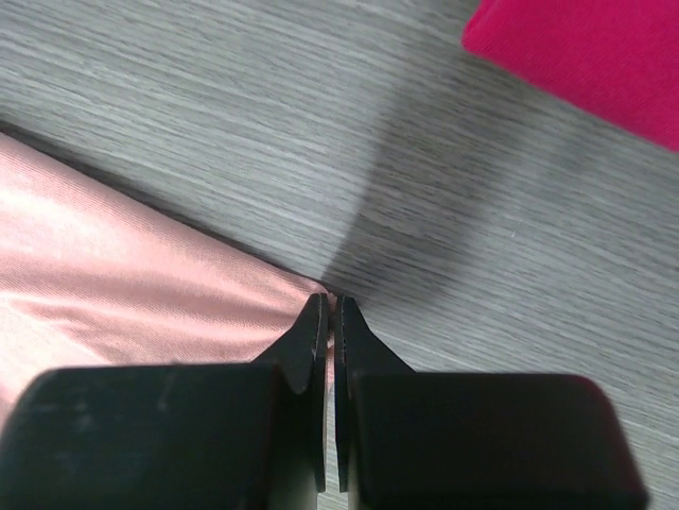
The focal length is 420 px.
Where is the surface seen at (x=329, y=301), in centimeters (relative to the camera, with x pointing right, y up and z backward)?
(-0.4, -1.6, -14.5)

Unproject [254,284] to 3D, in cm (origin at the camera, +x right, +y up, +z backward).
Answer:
(-3.1, -1.1, -15.0)

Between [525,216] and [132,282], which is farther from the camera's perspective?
[132,282]

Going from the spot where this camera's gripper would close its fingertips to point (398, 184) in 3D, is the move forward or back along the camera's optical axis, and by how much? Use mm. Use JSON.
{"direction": "back", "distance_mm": 19}

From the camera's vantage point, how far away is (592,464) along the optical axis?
0.099 ft

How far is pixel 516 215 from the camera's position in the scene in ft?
0.42

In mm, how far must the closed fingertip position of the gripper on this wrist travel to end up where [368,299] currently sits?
13

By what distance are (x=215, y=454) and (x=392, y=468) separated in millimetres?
13

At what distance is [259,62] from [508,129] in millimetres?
75

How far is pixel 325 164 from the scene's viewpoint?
131 mm

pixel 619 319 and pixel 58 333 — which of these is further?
pixel 58 333

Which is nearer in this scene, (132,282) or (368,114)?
(368,114)

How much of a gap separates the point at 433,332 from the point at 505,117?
0.08 meters

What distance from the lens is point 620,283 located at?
5.26 inches

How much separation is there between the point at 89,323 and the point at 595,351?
0.630ft

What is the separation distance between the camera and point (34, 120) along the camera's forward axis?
0.14 m

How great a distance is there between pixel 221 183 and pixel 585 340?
0.14 m

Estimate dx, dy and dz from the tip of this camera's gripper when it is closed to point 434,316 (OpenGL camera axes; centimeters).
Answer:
(3.6, -0.4, 0.0)

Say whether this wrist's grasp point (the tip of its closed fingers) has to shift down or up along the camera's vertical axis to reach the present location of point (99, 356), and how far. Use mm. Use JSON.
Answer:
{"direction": "down", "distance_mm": 25}

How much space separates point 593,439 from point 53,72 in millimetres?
166

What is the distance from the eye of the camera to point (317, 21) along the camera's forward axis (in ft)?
0.38

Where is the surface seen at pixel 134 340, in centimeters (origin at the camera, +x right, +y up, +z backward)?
(-8.4, -3.5, -16.7)

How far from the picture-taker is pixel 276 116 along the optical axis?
12.7 cm

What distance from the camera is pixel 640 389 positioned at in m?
0.15

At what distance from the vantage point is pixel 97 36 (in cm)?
12.5
